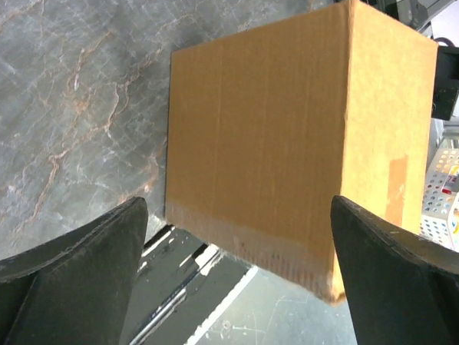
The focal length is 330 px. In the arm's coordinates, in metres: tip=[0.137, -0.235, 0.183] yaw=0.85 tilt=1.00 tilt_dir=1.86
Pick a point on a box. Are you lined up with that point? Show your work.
Box: pixel (302, 94)
Where the gripper would land if lowered vertically: (108, 169)
Offset right in the picture ≈ 0.057 m
Offset up in the picture ≈ 0.052 m
Picture right, in the arm's axes = (cos(yaw), sin(yaw)) = (cos(0.85), sin(0.85)) = (0.660, 0.751)
Picture up, in the arm's axes = (-sin(yaw), cos(yaw)) = (-0.751, 0.660)
Move = offset right × picture right + offset up × picture up = 0.057 × (0.660, 0.751) + 0.052 × (-0.751, 0.660) = (-0.001, 0.077) m
Goal = tip + move = (0.137, -0.235) + (-0.001, 0.077) = (0.136, -0.158) m
Length of the move = √((-0.001)² + 0.077²) = 0.077 m
Lined up (within 0.02 m)? 0.077 ≥ 0.02, so no
